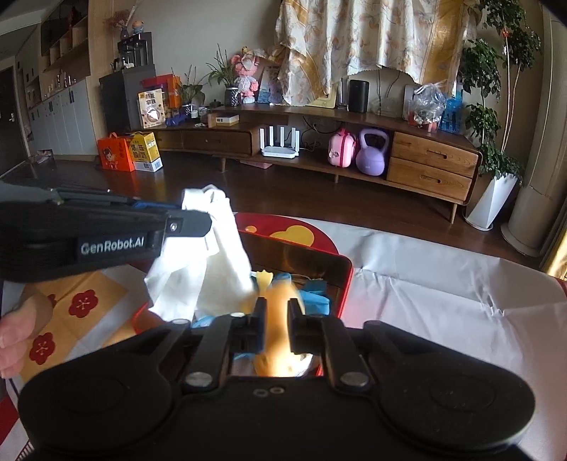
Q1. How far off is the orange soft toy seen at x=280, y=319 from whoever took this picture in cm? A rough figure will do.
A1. It's about 13 cm away.

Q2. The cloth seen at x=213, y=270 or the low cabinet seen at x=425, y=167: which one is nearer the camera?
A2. The cloth, I think.

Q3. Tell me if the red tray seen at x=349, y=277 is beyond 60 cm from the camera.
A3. nope

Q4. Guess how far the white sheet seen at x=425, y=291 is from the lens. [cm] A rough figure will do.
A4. Maybe 32 cm.

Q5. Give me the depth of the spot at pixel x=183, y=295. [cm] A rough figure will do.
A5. Looks like 17 cm.

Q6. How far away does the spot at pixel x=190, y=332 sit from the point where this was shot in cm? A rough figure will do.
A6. I'd estimate 9 cm.

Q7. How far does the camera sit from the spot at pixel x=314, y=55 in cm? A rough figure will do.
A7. Maybe 127 cm.

